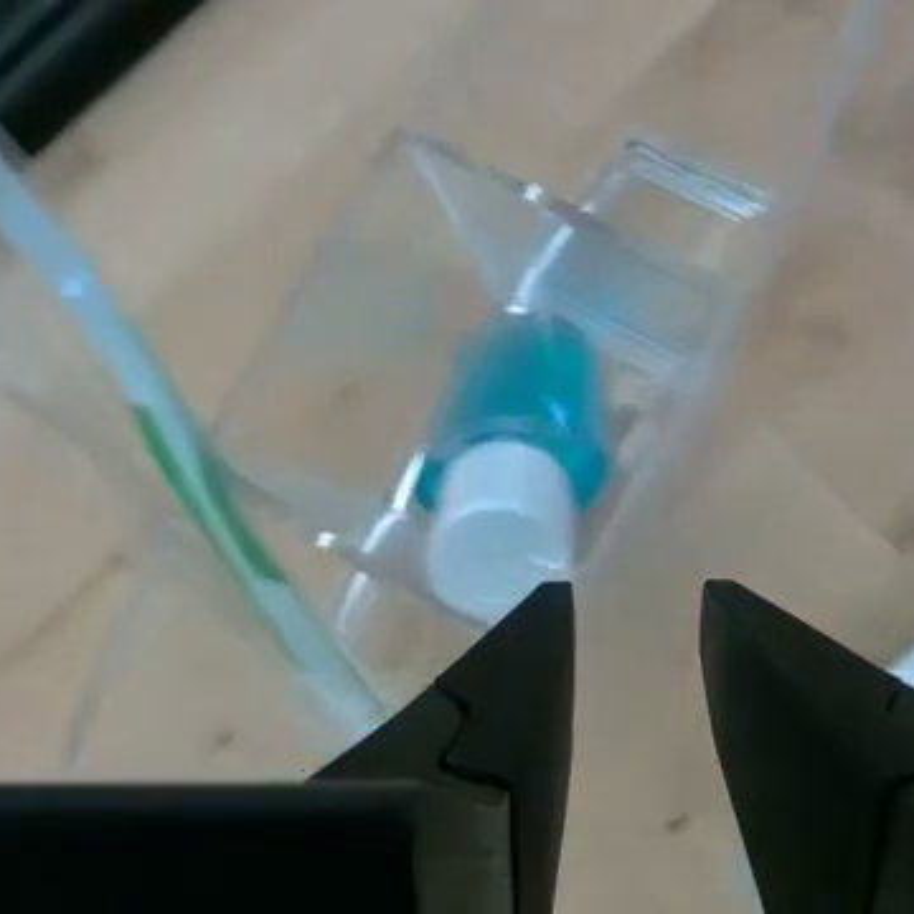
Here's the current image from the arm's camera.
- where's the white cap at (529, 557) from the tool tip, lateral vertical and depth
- Left 14 mm / up 0 mm / forward 15 mm
